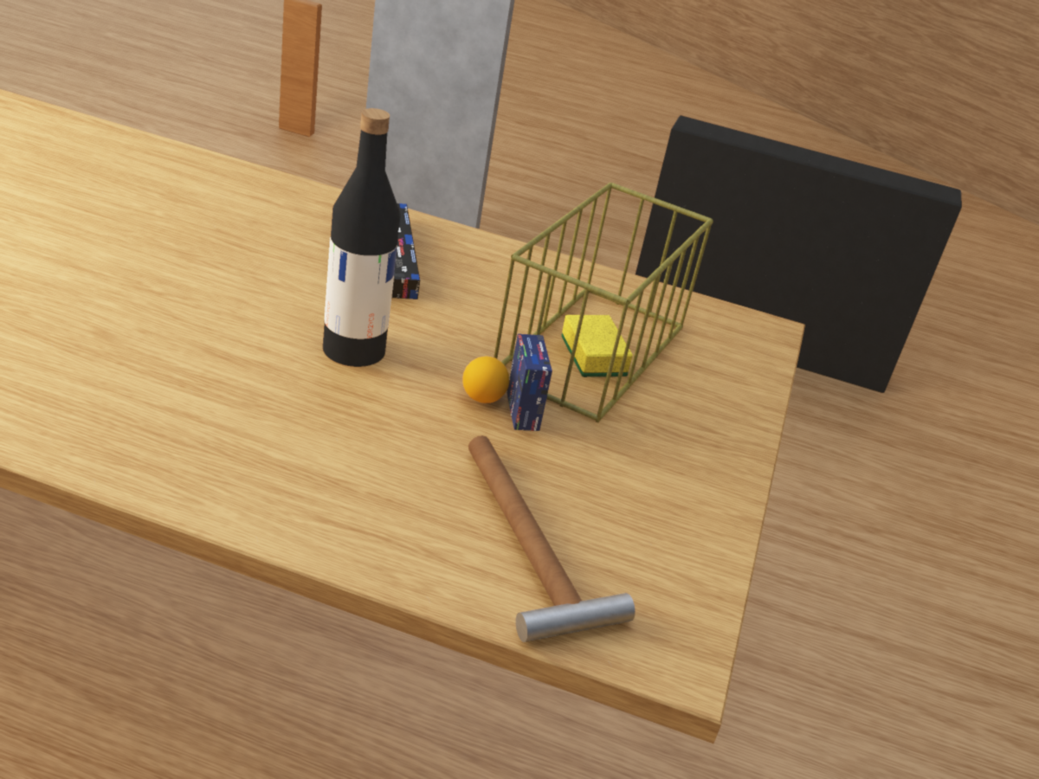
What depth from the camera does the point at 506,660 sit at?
1.024 metres

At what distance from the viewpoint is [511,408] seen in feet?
4.296

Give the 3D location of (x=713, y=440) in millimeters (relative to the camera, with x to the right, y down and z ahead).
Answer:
(229, 60, 1333)

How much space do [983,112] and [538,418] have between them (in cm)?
324.8

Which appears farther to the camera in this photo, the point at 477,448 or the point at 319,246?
the point at 319,246

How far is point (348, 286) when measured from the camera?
1279mm

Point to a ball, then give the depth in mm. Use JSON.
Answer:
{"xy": [486, 379], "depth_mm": 1285}

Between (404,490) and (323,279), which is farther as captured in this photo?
(323,279)

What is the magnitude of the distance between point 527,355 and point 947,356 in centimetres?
209.3

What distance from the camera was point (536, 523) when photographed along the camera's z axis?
1.124 meters

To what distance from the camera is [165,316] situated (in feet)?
4.472

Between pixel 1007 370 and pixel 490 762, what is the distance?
77.10 inches

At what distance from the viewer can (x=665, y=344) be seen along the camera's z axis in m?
1.483

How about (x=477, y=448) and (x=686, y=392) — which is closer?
(x=477, y=448)

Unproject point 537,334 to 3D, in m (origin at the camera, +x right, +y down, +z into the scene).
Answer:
(0.021, -0.064, 1.309)

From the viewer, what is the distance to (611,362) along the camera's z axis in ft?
4.189

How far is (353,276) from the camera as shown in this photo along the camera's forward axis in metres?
1.270

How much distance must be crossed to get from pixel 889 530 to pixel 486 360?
1.373 meters

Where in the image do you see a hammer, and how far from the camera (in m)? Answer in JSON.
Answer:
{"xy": [545, 563], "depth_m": 1.078}
